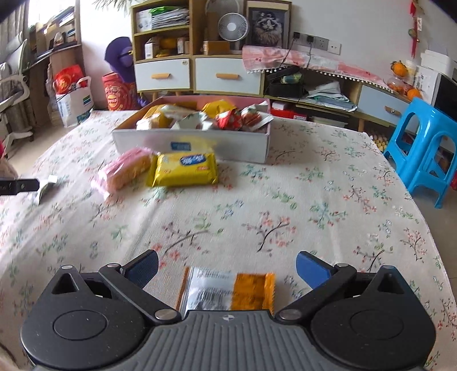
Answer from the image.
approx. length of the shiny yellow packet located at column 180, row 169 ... 8.6cm.
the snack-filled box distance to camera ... 28.6cm.
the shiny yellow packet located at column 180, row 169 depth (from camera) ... 24.9cm.
